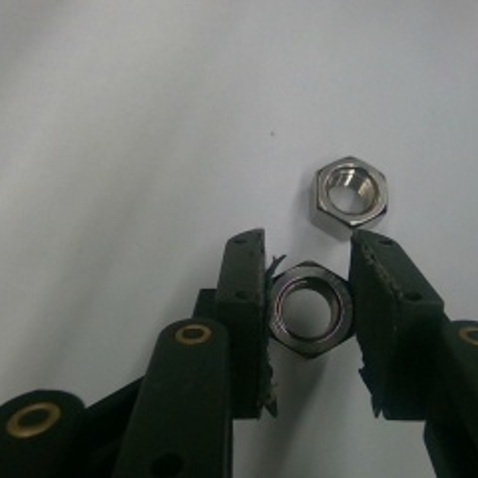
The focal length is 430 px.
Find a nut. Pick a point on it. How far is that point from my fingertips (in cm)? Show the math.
Where the fingertips would meet: at (307, 267), depth: about 11.4 cm
Nut: at (351, 174), depth: about 12.9 cm
Ahead = object depth - fingertip depth = 12.9 - 11.4 = 1.5 cm
Right of the fingertips: about 1.4 cm
Down from the fingertips: about -2.7 cm
Straight-line distance = sqrt(ahead^2 + right^2 + down^2) = sqrt(1.5^2 + 1.4^2 + (-2.7)^2) = 3.4 cm
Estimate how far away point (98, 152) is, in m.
0.14
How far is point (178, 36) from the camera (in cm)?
15.3
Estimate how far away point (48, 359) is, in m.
0.12
